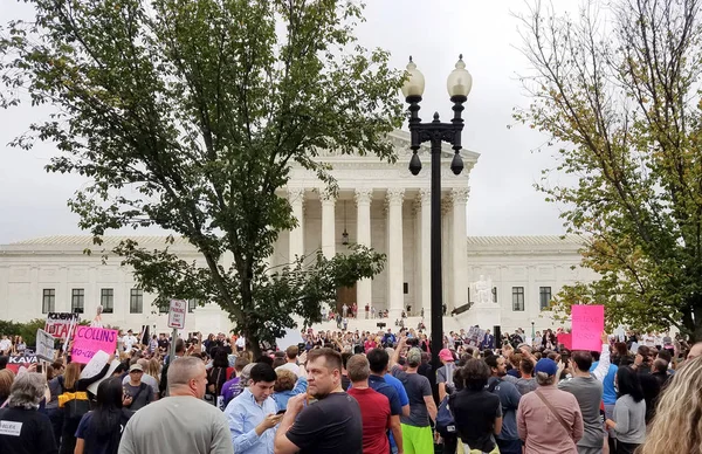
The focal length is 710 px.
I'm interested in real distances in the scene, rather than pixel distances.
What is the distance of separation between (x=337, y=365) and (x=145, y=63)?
8.57 meters

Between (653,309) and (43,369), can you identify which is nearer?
(43,369)

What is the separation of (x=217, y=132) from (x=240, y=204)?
144 centimetres

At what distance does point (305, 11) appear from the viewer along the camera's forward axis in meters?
12.6

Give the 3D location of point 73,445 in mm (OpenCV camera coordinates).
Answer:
(-3374, 2649, 8602)

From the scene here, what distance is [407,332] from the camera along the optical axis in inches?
1427

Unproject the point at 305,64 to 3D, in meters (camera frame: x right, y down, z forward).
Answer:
(-0.77, -2.78, 12.16)

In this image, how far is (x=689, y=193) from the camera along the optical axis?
51.1 ft

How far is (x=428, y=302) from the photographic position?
59.1 metres

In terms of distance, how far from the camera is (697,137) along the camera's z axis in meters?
15.5

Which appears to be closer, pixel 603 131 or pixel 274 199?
pixel 274 199

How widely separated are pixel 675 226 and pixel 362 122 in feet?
27.1

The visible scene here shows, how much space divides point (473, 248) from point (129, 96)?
59.7 m

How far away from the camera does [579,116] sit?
17.1 meters

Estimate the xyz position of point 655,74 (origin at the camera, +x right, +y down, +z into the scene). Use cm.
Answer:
(766, -384, 1781)

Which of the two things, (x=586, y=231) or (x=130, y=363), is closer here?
(x=130, y=363)

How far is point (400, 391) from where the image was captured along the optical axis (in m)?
7.86

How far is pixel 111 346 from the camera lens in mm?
10398

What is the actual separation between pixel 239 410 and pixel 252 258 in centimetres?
634

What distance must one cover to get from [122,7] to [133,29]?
39 centimetres

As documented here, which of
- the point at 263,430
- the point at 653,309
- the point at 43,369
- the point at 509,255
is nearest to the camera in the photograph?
the point at 263,430

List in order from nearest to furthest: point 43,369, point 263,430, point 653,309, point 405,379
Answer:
point 263,430, point 405,379, point 43,369, point 653,309

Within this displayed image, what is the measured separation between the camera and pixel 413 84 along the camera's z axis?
40.0 ft
